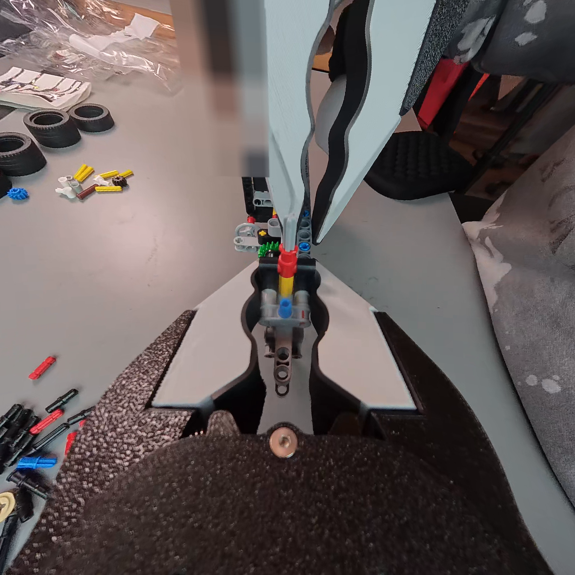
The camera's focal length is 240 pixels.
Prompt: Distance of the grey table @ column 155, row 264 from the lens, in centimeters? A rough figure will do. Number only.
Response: 22

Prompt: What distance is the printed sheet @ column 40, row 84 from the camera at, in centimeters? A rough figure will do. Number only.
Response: 32

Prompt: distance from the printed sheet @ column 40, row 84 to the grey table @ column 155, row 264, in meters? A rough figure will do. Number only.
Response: 0.35

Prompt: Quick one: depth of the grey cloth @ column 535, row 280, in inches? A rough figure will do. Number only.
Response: 8

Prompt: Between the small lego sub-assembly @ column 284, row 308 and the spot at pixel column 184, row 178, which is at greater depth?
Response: spot at pixel column 184, row 178

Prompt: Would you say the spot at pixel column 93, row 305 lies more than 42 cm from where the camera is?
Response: no

